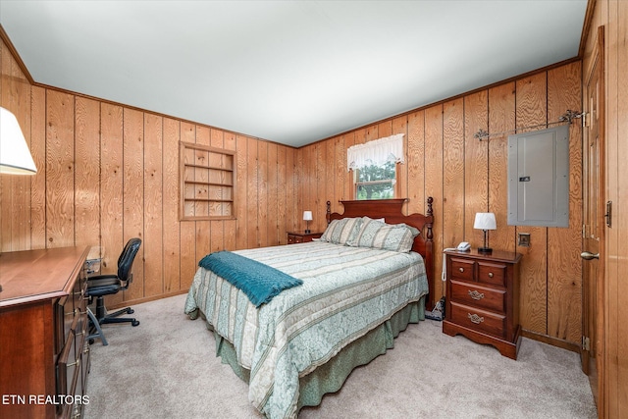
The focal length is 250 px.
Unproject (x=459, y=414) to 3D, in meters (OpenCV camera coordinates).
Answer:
(0.88, 1.24, 1.50)

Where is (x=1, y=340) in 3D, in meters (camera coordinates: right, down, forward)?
(-1.03, 0.43, 0.82)

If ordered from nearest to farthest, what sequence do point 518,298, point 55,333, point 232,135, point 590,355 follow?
1. point 55,333
2. point 590,355
3. point 518,298
4. point 232,135

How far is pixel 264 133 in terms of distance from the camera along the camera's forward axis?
4.29 m

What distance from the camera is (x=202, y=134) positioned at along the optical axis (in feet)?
12.8

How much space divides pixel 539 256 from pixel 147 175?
183 inches

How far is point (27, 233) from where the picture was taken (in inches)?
103

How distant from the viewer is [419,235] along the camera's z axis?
124 inches

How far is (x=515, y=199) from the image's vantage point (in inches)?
98.8

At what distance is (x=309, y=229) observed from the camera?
4859mm

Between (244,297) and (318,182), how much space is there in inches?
125

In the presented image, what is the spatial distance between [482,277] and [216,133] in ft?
13.2

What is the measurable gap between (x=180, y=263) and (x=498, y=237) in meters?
4.10

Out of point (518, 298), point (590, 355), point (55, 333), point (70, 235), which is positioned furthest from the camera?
point (70, 235)

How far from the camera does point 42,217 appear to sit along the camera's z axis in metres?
2.72

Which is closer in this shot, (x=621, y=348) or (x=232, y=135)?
(x=621, y=348)

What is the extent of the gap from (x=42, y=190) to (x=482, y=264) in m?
4.57

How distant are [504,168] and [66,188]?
4829 millimetres

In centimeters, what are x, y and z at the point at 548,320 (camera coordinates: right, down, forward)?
(219, 104, 233)

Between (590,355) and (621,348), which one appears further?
(590,355)

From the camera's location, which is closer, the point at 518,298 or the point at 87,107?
the point at 518,298

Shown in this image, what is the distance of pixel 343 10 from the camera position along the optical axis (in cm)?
168

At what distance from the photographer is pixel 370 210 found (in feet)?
12.3
